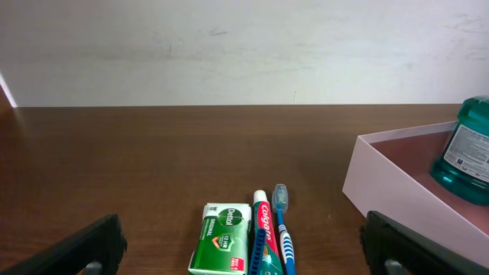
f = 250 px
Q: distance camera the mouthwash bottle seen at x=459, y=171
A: Around 33.1 cm
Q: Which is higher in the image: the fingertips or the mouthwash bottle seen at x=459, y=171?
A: The mouthwash bottle seen at x=459, y=171
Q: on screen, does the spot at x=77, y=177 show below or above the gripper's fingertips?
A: Above
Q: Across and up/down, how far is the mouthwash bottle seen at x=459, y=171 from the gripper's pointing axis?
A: Right: 28.9 cm, then down: 11.4 cm
